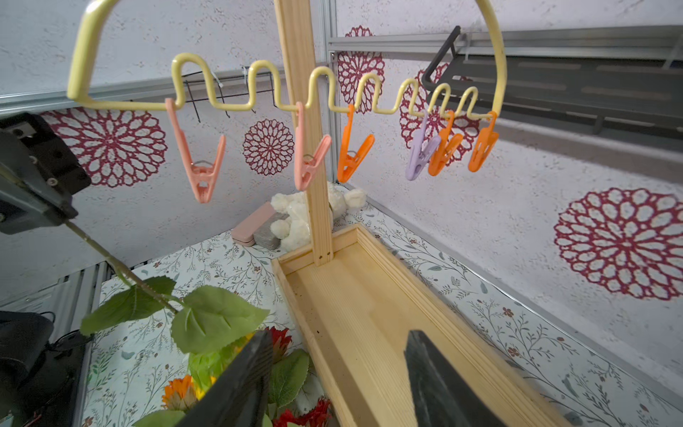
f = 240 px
[request] What is the distance between the camera and the post at column 300, row 58 (centimetres)?
[reply] 32.5 cm
[request] is the post at column 300, row 58 on the gripper's right side
Yes or no?
[reply] no
